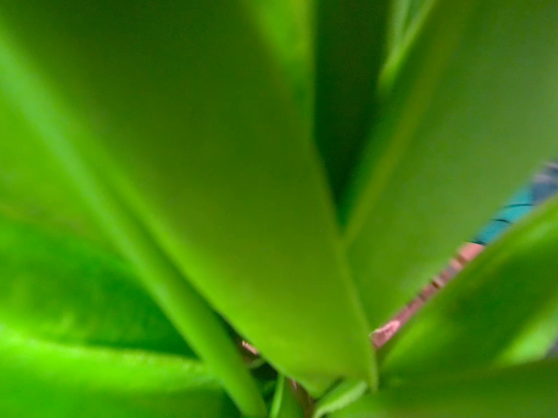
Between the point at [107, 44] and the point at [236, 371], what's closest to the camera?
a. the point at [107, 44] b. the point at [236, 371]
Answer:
a
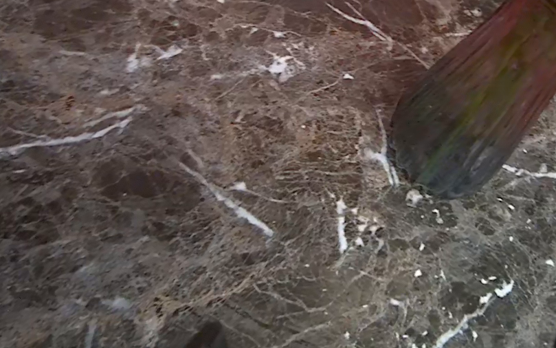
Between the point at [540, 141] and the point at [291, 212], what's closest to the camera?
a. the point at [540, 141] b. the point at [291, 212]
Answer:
b
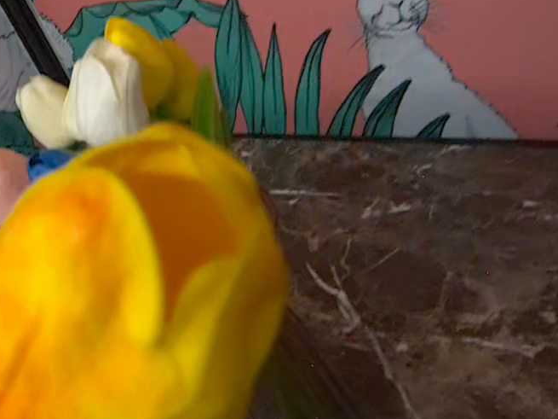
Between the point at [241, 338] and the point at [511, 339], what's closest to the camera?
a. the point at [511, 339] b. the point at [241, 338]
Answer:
b
